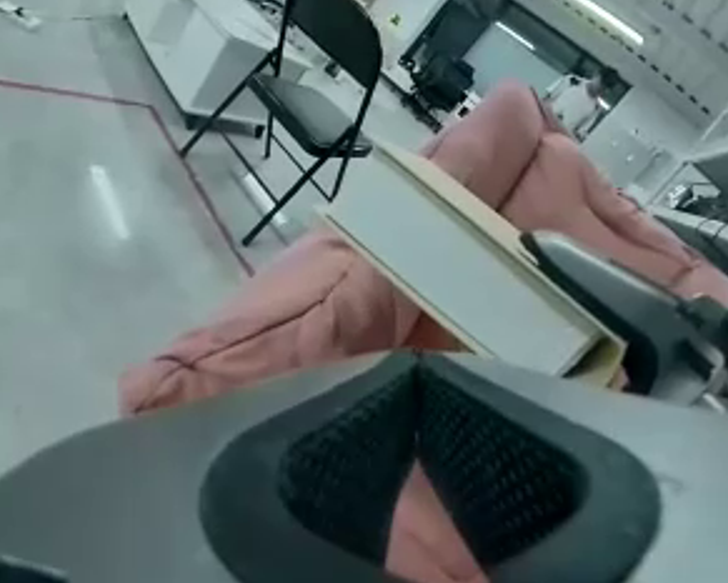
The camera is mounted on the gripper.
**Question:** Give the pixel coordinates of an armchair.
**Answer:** <286, 314>

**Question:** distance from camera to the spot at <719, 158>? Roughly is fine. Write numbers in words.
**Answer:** One thousand four hundred thirteen millimetres.

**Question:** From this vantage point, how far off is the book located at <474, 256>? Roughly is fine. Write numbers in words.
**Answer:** One hundred seventy-five millimetres.

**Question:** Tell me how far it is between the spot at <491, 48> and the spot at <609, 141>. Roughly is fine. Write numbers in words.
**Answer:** One thousand nine hundred forty-one millimetres.

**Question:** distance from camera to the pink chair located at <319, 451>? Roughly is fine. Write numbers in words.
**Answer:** Not in the image.

